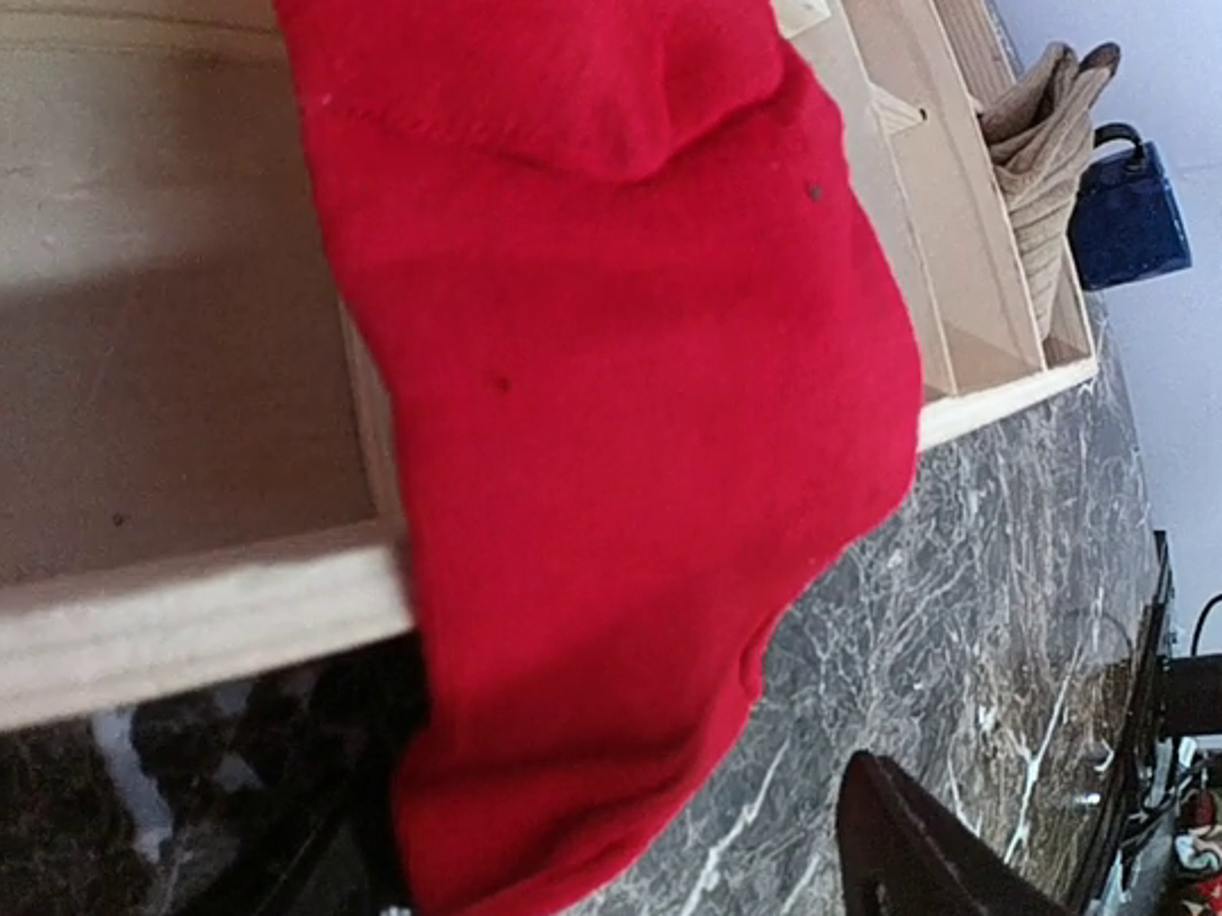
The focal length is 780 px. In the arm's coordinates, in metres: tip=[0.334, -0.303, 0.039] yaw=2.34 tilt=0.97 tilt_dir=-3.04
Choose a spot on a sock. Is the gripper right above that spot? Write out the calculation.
Sock: pixel (608, 266)
Spot straight below the gripper: (484, 770)
Gap right in the picture ≈ -0.032 m, after correcting for the viewing angle (in raw pixels, the point is right of the landing spot)
Gap up in the picture ≈ 0.049 m
Picture right, in the arm's axes = (cos(yaw), sin(yaw)) = (cos(2.34), sin(2.34)) = (-0.696, 0.718)
Picture up, in the arm's axes = (-sin(yaw), cos(yaw)) = (-0.718, -0.696)
Move = gap right × picture right + gap up × picture up = -0.032 × (-0.696, 0.718) + 0.049 × (-0.718, -0.696) = (-0.013, -0.057) m
Target = tip + move = (0.334, -0.303) + (-0.013, -0.057) = (0.321, -0.360) m
Distance to move = √((-0.013)² + (-0.057)²) = 0.058 m
Lined up (within 0.02 m)? 0.058 ≥ 0.02, so no
